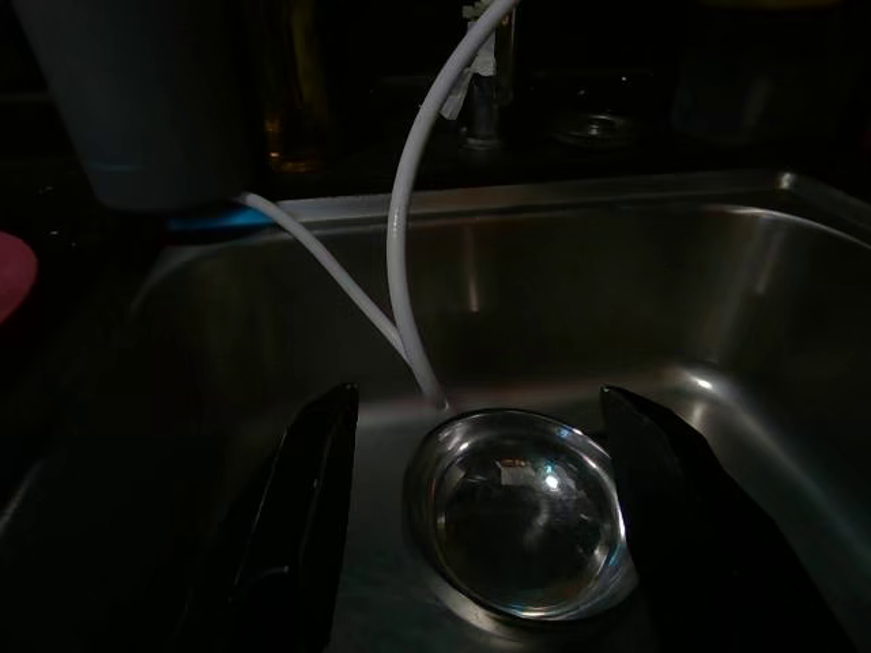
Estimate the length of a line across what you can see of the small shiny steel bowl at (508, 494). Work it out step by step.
Actual size ≈ 14.8 cm
Endpoints: (489, 411), (537, 621)
Apparent size = sqrt((537 - 489)^2 + (621 - 411)^2) = 215 px
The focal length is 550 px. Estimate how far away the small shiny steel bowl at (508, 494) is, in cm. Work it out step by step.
Distance = focal length * actual size / apparent size = 550 * 14.8 / 215 = 37.9 cm
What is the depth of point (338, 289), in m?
0.421
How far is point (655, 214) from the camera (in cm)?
43.2
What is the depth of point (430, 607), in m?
0.360
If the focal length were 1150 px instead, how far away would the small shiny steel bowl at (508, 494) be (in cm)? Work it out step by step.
Distance = focal length * actual size / apparent size = 1150 * 14.8 / 215 = 79.2 cm
